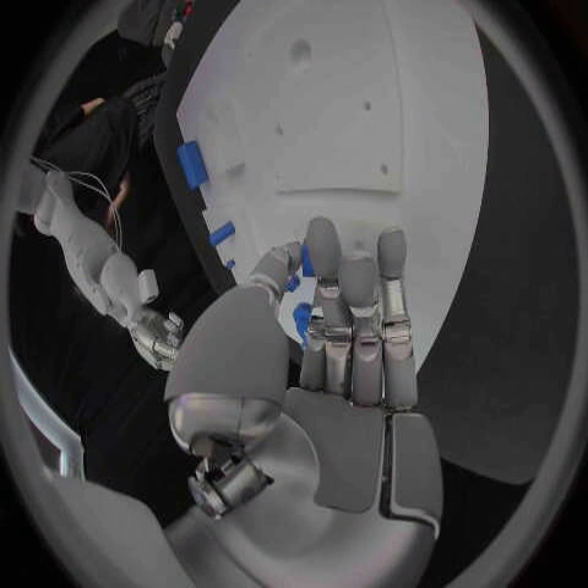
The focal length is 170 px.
- Along the viewing direction, how far away is the spot at pixel 353,143? Tell me briefly.
- Somewhere near 8.5 cm.
- Of the spot at pixel 201,223 and the spot at pixel 234,167, which is a longer way from the camera? Answer in a sentence.
- I think the spot at pixel 201,223.
- What's the camera's distance to the spot at pixel 281,224? Tell me briefly.
- Roughly 17.1 cm from the viewpoint.
